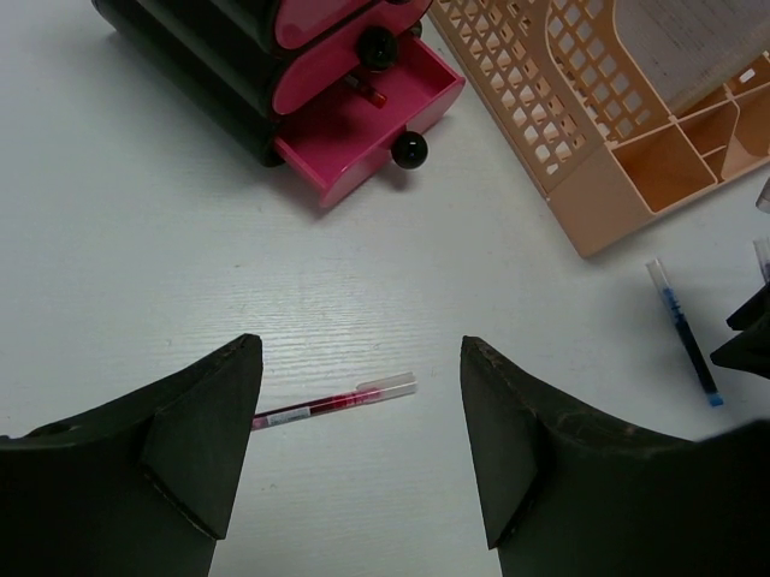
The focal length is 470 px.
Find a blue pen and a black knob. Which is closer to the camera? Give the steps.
Blue pen: at (656, 269), depth ≈ 45.3 cm
Black knob: at (410, 147), depth ≈ 38.0 cm
Compare the depths: 38.0 < 45.3
Answer: black knob
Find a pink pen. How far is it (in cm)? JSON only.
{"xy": [402, 385], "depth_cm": 36.1}
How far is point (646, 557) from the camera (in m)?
0.052
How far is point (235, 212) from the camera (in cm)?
37.6
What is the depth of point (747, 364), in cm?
37.6
